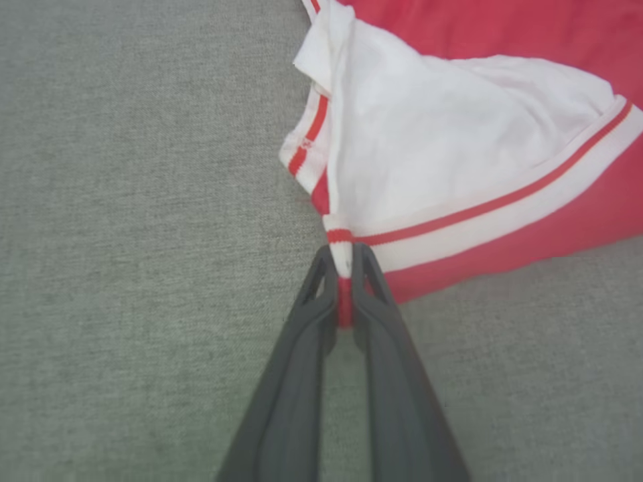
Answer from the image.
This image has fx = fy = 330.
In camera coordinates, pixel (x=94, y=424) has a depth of 12.3 cm.
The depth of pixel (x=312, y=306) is 7.9 cm.
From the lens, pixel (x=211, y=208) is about 14.3 cm away.
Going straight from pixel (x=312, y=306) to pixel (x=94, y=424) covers 10.2 cm.
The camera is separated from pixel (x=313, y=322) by 7.5 cm.
